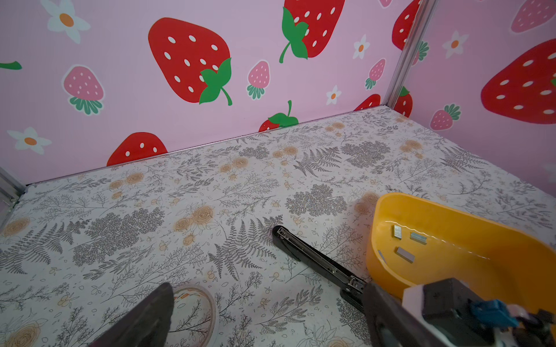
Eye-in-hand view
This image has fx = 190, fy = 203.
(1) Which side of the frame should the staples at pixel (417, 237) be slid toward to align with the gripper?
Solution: Left
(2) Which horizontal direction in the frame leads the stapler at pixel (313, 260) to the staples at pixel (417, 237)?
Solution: Right
